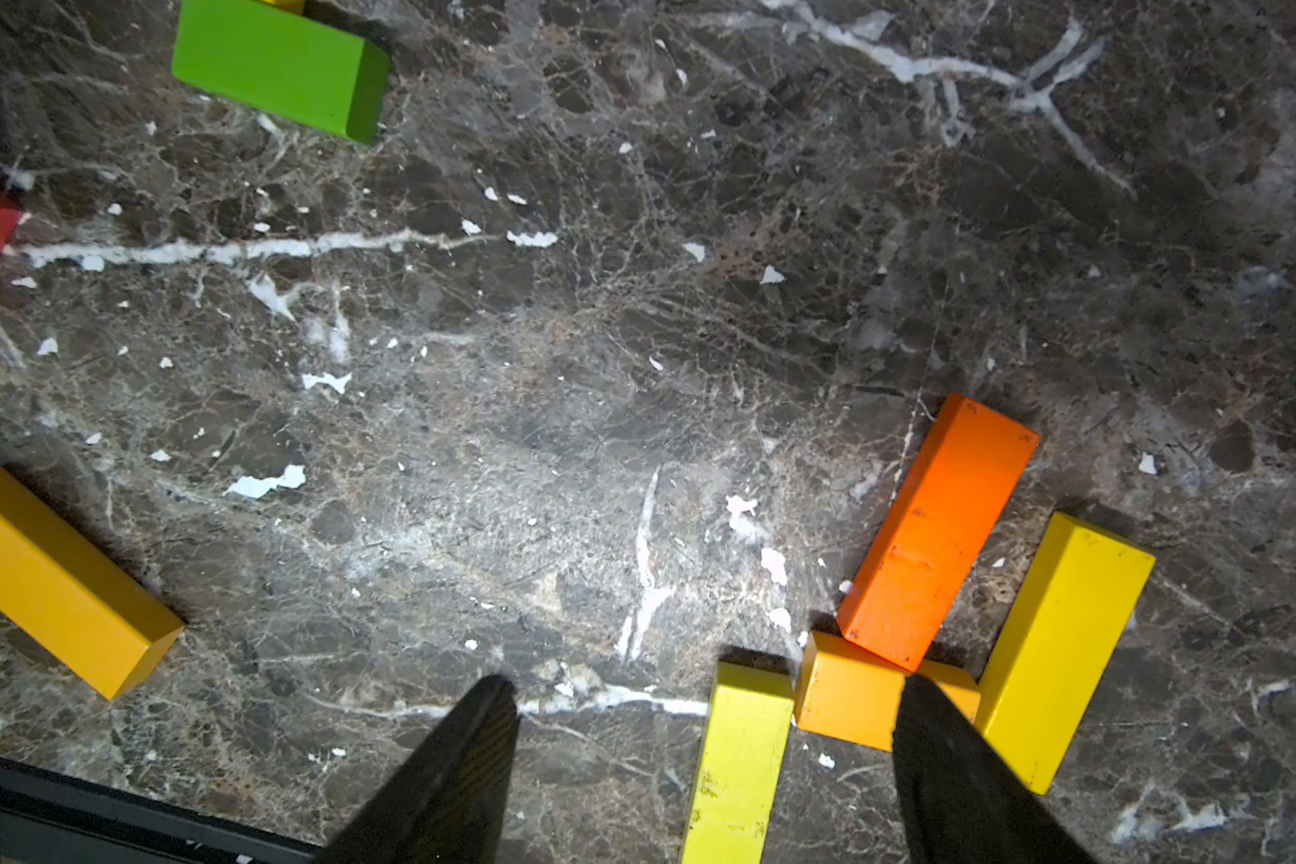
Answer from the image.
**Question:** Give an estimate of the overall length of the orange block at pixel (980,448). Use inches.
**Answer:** 3.5 inches.

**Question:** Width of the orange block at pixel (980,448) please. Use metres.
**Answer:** 0.032 metres.

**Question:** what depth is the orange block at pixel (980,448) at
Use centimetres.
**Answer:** 18.7 centimetres.

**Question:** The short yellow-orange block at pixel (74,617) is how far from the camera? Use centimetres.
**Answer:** 20.5 centimetres.

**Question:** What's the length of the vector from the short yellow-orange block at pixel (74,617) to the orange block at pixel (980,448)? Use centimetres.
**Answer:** 33.2 centimetres.

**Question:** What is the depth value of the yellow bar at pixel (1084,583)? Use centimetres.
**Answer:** 19.1 centimetres.

